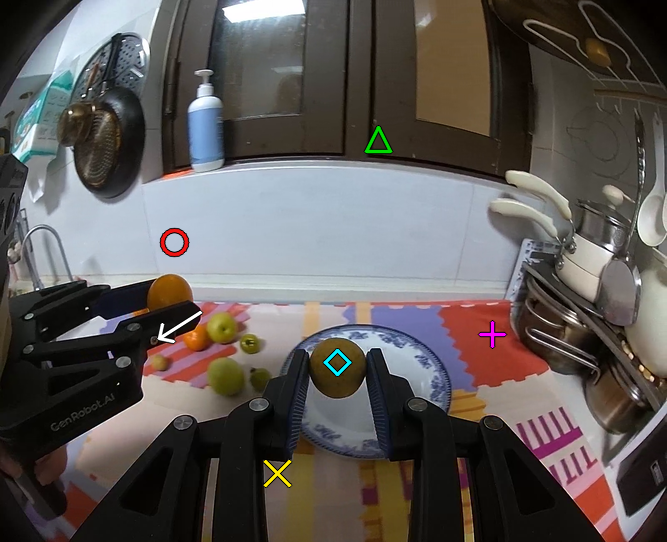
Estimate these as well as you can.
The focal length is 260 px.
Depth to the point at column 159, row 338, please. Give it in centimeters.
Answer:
9.8 centimetres
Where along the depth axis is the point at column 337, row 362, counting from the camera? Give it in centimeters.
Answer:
10.5 centimetres
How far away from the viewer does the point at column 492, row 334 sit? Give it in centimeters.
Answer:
39.5 centimetres
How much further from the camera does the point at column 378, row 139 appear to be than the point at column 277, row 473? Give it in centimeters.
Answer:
18.4 centimetres
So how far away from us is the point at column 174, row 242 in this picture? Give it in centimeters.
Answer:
40.2 centimetres
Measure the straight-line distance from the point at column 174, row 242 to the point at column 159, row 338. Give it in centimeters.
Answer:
38.9 centimetres
